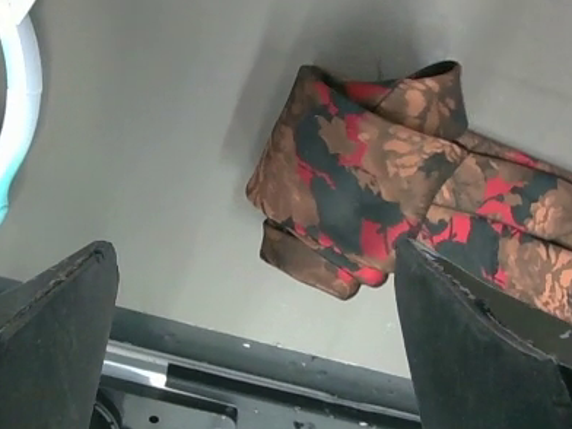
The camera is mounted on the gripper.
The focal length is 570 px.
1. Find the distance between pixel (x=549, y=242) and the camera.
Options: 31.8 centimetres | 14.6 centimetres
31.8 centimetres
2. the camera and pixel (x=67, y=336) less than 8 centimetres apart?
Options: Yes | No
No
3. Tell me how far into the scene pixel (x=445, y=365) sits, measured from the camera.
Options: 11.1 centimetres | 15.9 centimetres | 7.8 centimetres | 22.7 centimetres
11.1 centimetres
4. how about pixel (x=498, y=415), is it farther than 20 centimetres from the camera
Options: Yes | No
No
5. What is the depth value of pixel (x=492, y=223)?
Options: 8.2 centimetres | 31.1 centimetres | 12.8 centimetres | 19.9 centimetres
31.1 centimetres
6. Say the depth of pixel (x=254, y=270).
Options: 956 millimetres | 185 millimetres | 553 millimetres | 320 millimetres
320 millimetres
